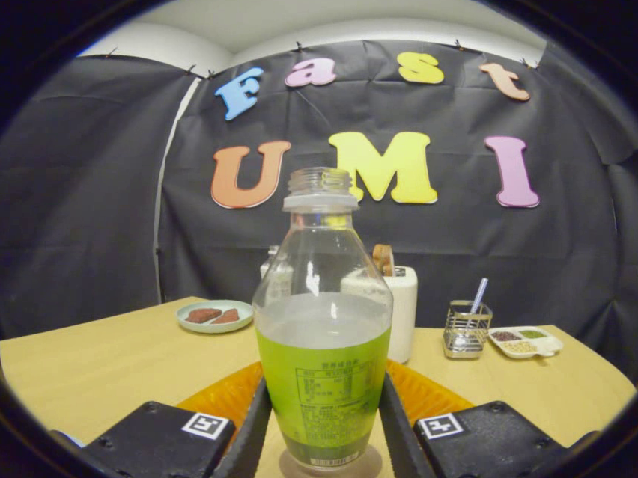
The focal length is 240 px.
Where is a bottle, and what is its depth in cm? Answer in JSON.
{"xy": [323, 325], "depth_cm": 9.0}
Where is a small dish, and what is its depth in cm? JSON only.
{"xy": [219, 304], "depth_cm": 61.3}
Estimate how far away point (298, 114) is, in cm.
70.9
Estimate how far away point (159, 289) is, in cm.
86.3
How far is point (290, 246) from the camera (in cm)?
10.5
